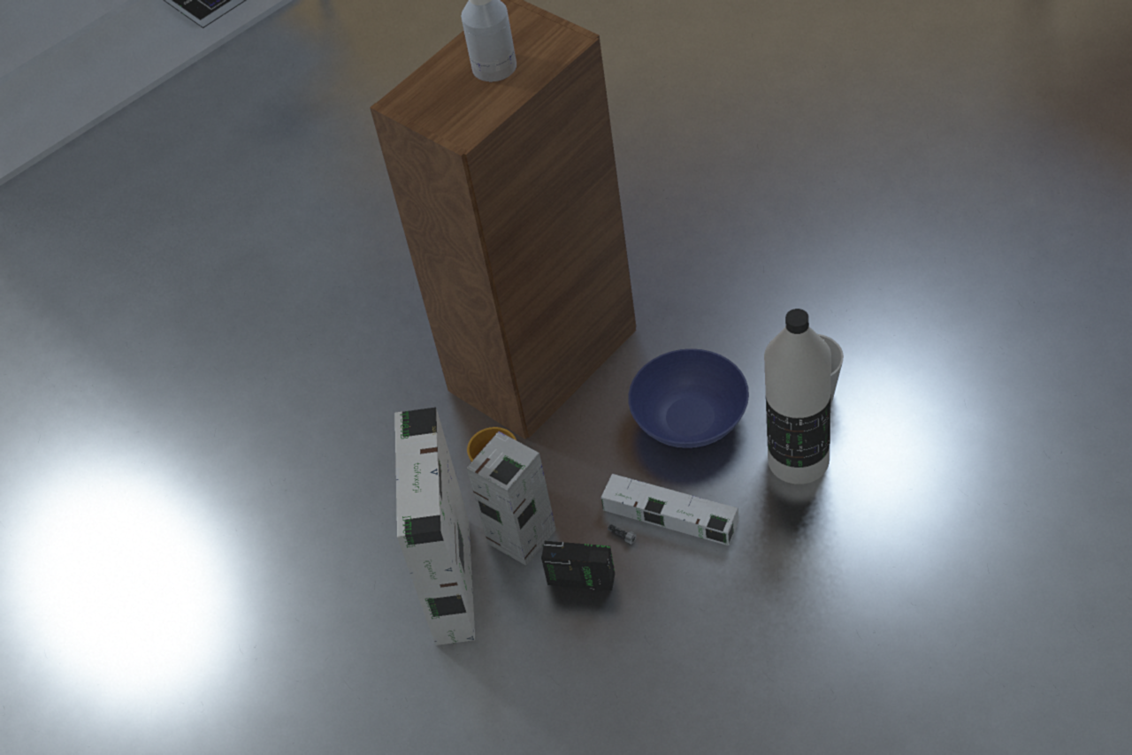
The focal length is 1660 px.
[request] Of the surface at (492, 525) and the surface at (790, 10), which has the smaller depth?
a) the surface at (492, 525)
b) the surface at (790, 10)
[reply] a) the surface at (492, 525)
[request] Find out if the box seen at (578, 565) is farther than 3 meters from the camera
a) Yes
b) No
[reply] b) No
[request] distance from camera to the surface at (58, 471)?
a) 2.5 meters
b) 10.7 meters
c) 5.2 meters
d) 22.0 meters
[reply] a) 2.5 meters
[request] Give me the range from the camera to the bottle seen at (798, 401).
a) 2.2 meters
b) 1.2 meters
[reply] a) 2.2 meters
[request] Is the surface at (133, 35) farther from the camera than the surface at (693, 393)?
a) No
b) Yes
[reply] b) Yes
